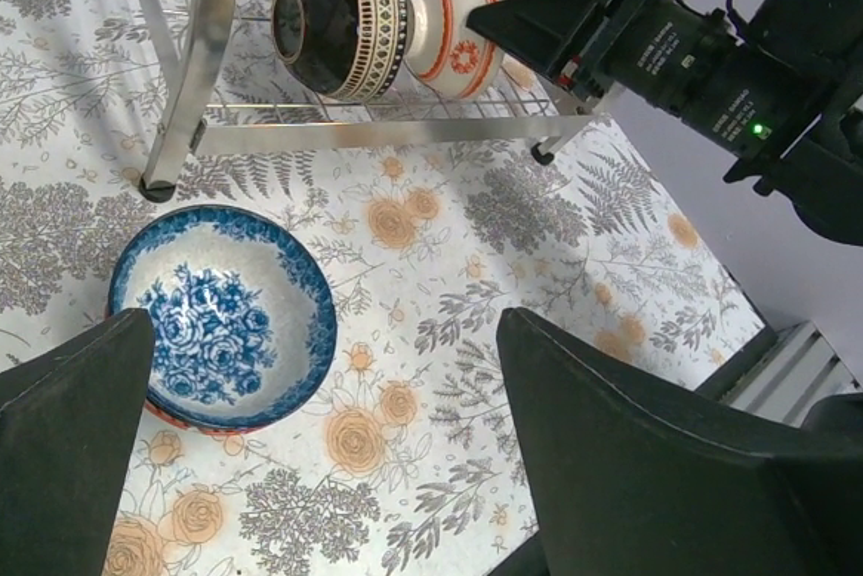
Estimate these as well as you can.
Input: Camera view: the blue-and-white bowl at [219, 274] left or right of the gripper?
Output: Left
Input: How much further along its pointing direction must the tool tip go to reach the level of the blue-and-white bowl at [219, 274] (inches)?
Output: Approx. 5.4 in
